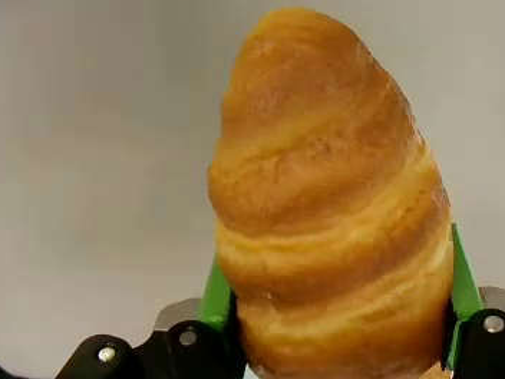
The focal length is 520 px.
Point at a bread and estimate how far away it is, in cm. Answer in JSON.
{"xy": [327, 194], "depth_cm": 10.2}
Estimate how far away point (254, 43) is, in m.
0.109
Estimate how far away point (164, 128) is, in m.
0.310
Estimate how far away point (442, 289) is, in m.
0.111
